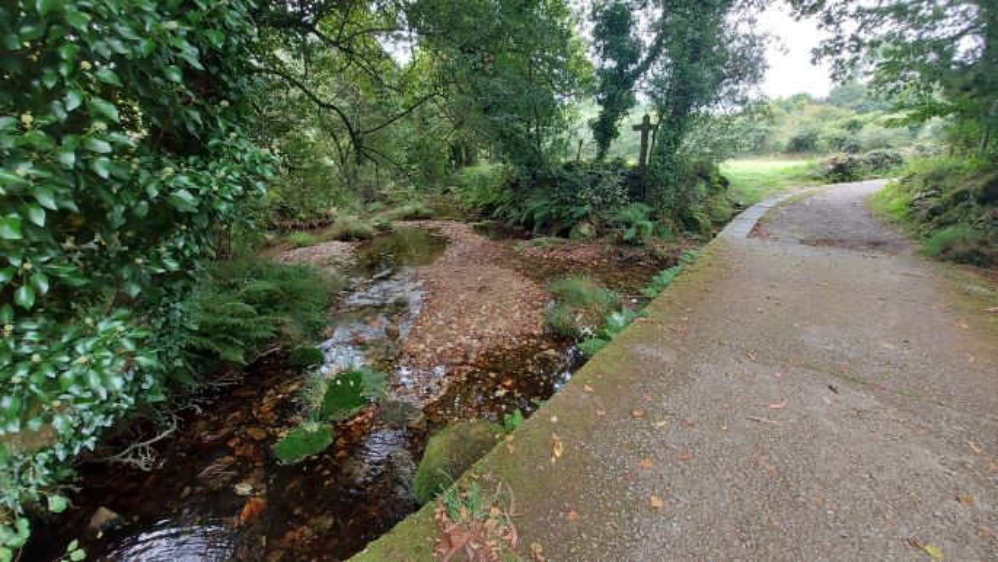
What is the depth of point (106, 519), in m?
2.809
